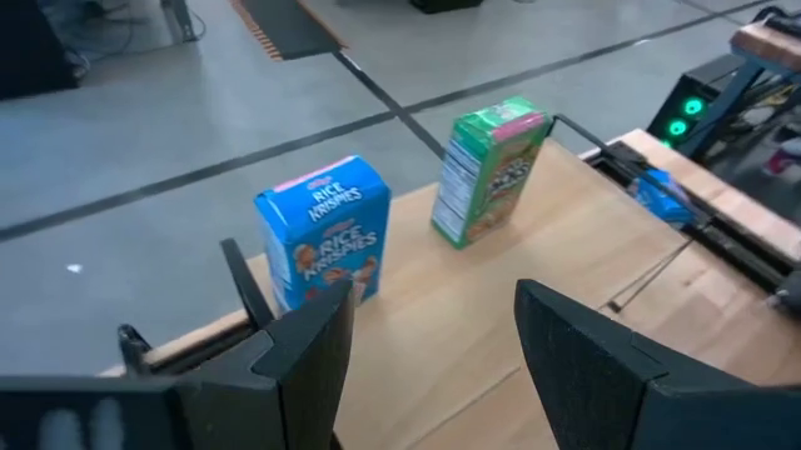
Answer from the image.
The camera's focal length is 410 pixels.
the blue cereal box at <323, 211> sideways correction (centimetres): left 6
